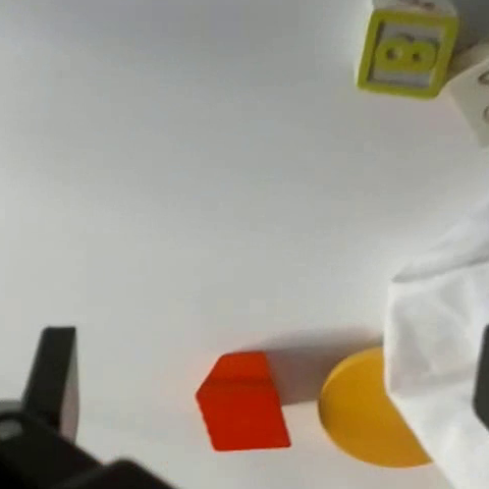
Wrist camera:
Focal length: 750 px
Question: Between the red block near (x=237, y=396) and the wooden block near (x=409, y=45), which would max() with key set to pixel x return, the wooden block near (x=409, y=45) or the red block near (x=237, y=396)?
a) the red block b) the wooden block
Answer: b

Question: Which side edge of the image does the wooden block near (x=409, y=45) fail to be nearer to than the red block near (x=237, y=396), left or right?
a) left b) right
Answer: a

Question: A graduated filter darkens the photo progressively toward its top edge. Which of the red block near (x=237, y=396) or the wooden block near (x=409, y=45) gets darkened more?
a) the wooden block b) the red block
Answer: a

